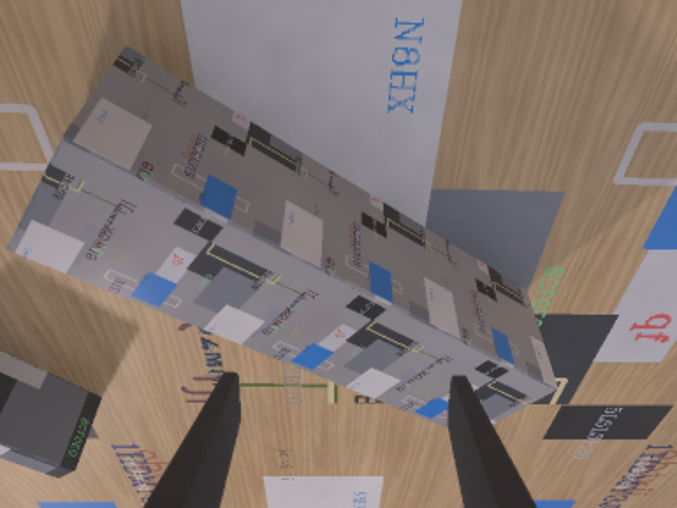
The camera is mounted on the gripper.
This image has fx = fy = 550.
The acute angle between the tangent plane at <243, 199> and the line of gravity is 0°.
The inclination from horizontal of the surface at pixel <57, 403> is 90°.
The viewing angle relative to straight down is 45°.
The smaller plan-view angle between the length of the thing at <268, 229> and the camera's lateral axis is 37°.
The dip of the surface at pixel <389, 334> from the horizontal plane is 0°.
